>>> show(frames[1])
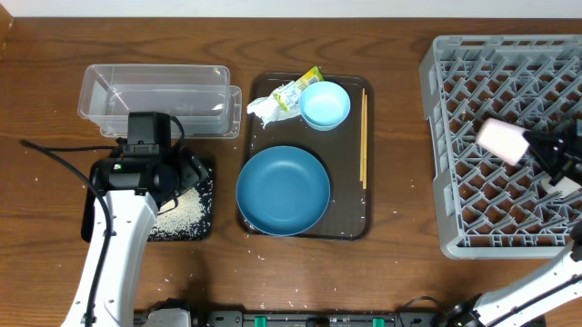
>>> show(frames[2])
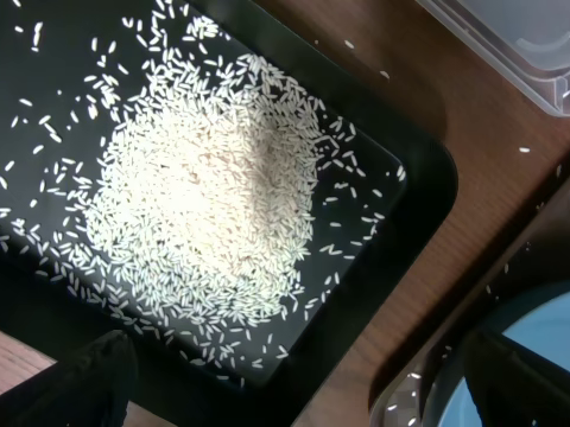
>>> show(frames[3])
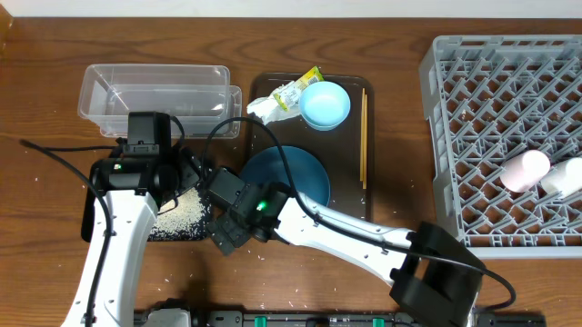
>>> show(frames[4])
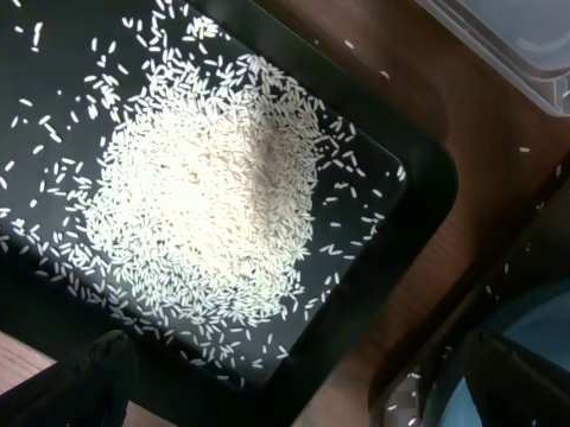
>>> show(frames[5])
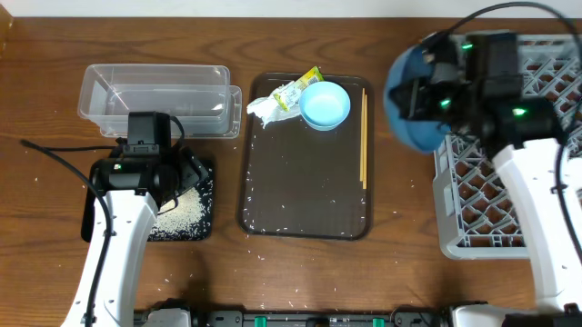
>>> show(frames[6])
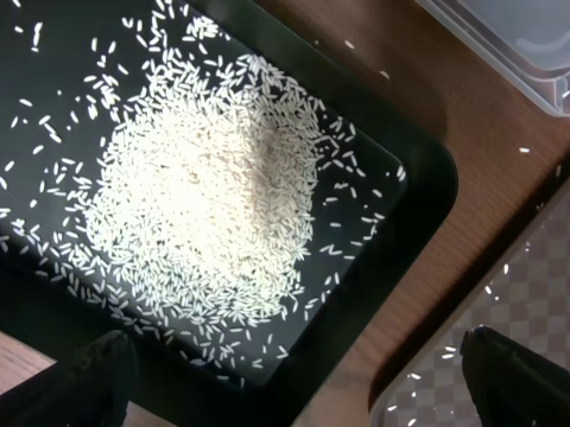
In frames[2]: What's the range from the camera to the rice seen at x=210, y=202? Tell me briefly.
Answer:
21.2 centimeters from the camera.
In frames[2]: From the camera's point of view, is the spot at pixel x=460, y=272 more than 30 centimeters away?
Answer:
no
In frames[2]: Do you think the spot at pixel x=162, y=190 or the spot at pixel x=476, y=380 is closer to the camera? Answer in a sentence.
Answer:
That's the spot at pixel x=476, y=380.
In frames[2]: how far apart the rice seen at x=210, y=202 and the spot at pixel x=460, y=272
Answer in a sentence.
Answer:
I'd say 15.4 centimeters.
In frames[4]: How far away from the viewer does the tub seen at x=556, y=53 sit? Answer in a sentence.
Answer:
It's 20.6 centimeters away.
